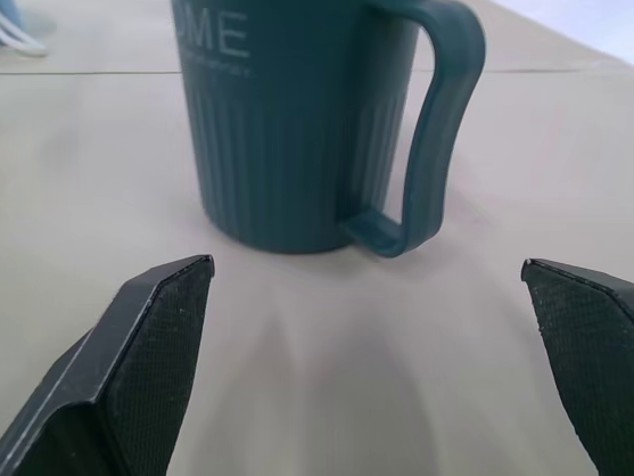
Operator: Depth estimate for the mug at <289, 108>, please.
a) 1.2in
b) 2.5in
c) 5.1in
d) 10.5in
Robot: c
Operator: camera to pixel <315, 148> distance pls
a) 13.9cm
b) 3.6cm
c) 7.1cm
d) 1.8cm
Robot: a
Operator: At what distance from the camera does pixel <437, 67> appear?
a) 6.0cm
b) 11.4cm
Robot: b
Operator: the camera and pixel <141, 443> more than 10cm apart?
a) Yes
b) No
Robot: b
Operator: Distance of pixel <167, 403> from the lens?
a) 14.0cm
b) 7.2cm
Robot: b
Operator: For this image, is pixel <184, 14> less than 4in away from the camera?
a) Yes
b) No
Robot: b
